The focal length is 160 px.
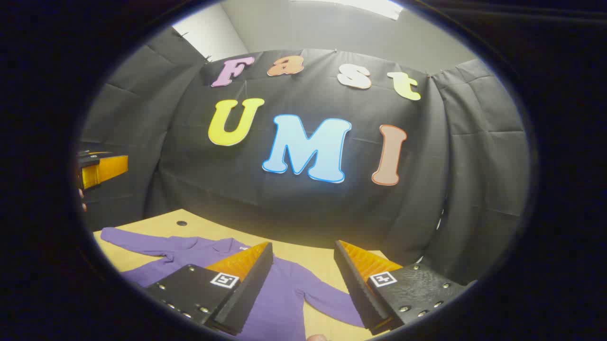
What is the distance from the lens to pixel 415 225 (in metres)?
0.572

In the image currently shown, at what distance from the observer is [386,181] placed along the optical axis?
60.7 cm

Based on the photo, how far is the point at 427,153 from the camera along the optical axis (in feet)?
1.901

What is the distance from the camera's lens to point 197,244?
1.209 ft

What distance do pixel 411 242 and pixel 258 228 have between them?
779 mm

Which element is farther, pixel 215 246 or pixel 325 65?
pixel 325 65

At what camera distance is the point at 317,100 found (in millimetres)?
632

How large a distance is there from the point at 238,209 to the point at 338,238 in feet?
1.549

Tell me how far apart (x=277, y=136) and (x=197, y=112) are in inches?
21.27

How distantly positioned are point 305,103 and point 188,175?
0.722 meters

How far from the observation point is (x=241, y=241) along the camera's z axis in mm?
515

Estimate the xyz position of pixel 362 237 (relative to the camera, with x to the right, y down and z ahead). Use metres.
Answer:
(0.268, 0.332, 0.613)

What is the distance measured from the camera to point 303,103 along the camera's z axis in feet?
2.080

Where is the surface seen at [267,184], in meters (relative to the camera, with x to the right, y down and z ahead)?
(-0.151, 0.048, 0.617)

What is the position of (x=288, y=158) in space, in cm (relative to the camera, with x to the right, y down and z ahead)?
(-6.5, -7.1, 61.4)

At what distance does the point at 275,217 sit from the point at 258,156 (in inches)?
11.95

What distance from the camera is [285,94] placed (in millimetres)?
640

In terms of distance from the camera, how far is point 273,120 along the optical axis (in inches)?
24.88

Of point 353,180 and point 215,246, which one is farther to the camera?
point 353,180

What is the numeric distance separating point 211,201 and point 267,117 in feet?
1.715

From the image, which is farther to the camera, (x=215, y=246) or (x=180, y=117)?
(x=180, y=117)
